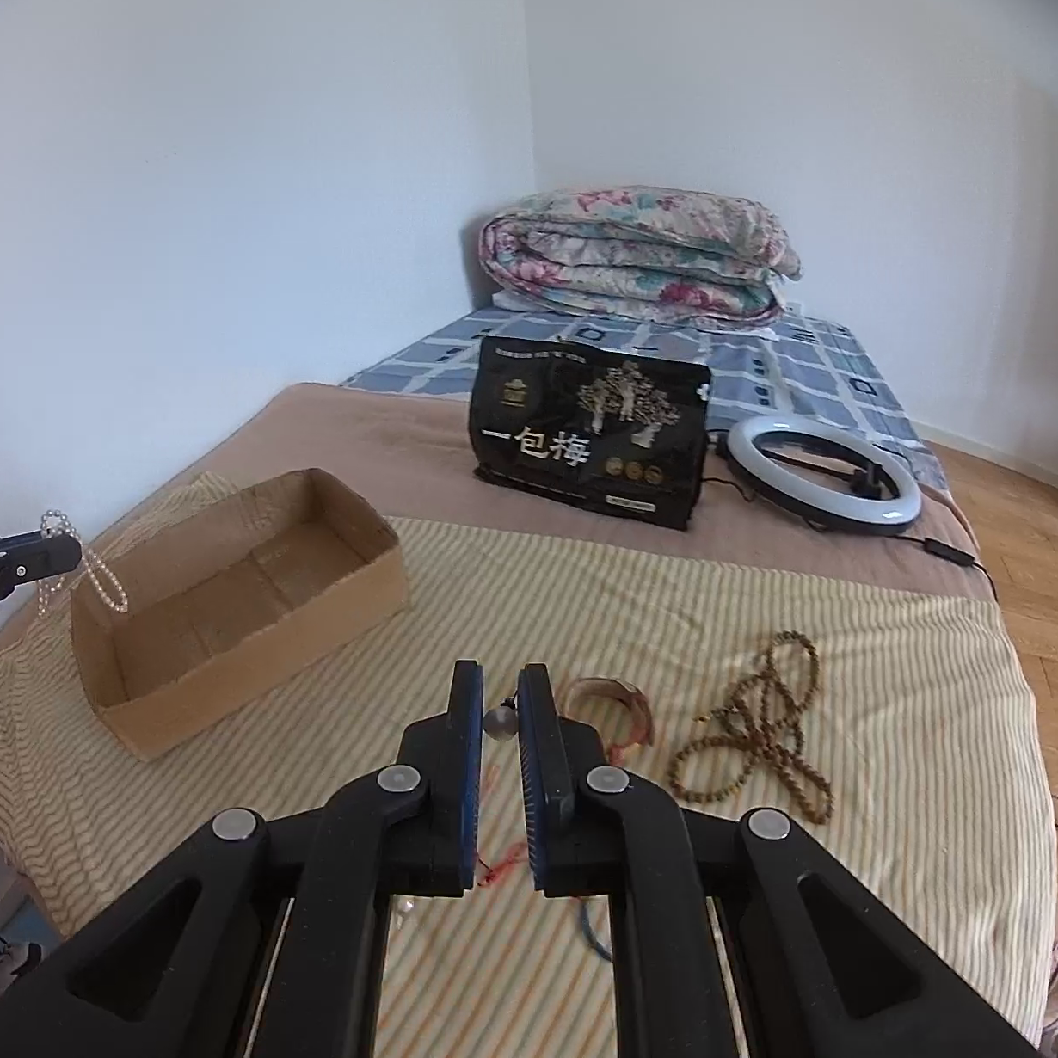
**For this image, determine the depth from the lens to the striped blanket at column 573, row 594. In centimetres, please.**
Around 41.3 centimetres.

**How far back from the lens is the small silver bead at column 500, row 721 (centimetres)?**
Around 11.9 centimetres.

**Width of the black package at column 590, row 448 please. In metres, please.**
Around 0.156 metres.

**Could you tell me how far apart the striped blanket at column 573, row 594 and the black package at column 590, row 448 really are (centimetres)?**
Around 15.3 centimetres.

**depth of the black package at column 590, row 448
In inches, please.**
Around 19.3 inches.

